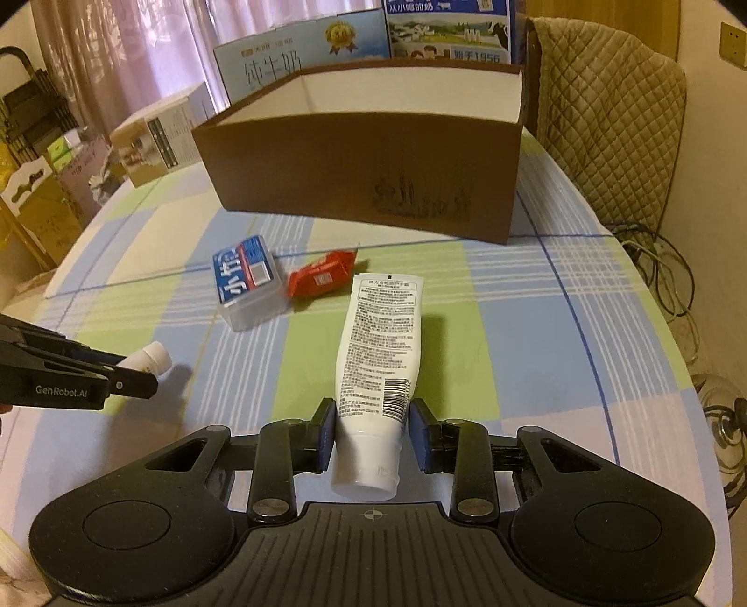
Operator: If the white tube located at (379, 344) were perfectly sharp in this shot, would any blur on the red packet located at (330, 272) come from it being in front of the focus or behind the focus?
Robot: Behind the focus
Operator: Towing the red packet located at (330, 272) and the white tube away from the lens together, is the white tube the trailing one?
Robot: Yes
